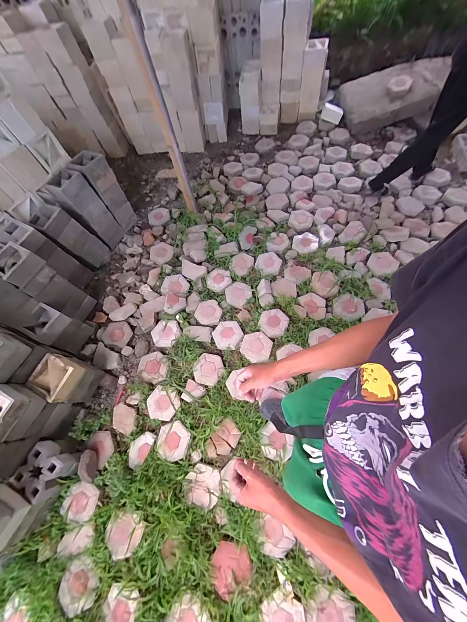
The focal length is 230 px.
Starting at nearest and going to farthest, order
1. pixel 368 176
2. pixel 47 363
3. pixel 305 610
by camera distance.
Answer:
1. pixel 305 610
2. pixel 47 363
3. pixel 368 176

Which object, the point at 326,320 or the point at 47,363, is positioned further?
the point at 326,320

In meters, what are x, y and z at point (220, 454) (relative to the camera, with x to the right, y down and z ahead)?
(-0.072, 0.805, 1.295)

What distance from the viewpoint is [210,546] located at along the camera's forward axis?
1.11 meters

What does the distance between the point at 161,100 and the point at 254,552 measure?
2.34 meters

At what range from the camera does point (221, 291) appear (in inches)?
70.76

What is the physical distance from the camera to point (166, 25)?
160.1cm

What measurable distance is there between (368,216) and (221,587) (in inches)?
101.33

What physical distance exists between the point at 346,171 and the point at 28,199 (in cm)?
269.2

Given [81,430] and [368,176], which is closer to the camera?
[81,430]

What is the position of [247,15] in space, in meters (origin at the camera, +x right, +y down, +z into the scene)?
(0.104, -2.143, 1.674)

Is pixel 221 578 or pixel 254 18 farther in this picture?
pixel 254 18

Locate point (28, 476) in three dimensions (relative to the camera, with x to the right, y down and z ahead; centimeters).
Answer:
(-103.0, 83.4, 115.9)

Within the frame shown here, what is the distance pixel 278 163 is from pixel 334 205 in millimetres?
719

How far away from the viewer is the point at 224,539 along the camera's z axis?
112.9 cm

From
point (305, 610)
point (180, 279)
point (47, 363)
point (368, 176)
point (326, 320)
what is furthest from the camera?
point (368, 176)

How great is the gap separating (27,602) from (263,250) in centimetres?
235.0

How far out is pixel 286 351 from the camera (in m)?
1.50

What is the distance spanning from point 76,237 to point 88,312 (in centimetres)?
55.0

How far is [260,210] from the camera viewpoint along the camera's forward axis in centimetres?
211.5

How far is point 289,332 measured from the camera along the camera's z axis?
1547 millimetres

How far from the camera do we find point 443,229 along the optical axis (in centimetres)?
184.6

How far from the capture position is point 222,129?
2350 millimetres
